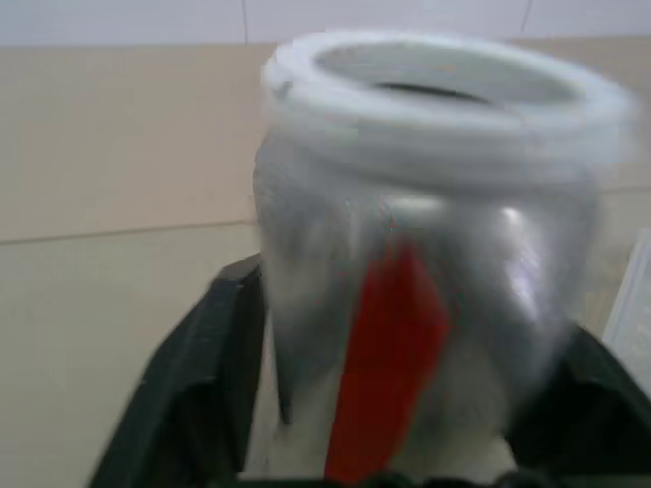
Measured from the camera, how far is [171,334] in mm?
65

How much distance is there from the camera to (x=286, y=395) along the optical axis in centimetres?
7.6

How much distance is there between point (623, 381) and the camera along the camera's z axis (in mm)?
67

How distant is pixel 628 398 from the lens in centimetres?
6.4

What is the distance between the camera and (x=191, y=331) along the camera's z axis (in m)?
0.065

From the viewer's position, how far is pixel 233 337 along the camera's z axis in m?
0.065
